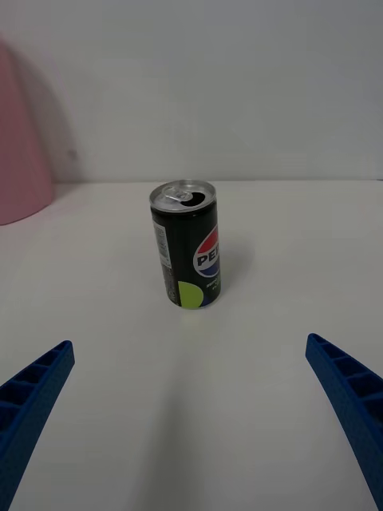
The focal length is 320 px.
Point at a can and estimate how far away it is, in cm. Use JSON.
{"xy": [187, 243], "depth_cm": 24.1}
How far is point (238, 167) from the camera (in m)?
0.49
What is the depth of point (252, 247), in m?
0.35
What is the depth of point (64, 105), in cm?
47.4
